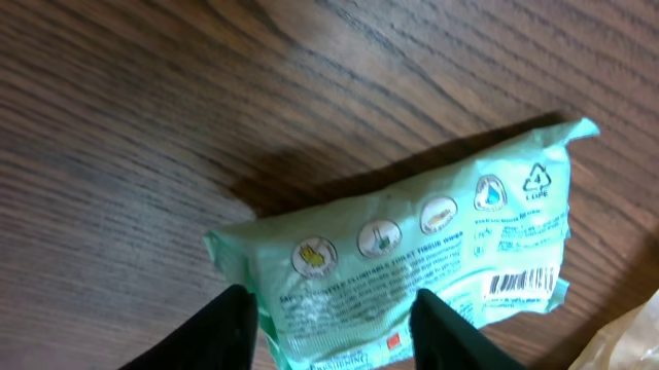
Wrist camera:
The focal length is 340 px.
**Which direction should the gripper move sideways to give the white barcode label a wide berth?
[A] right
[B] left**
[B] left

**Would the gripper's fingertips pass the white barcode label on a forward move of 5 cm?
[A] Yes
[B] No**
[A] Yes

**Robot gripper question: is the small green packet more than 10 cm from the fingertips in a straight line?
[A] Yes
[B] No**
[B] No

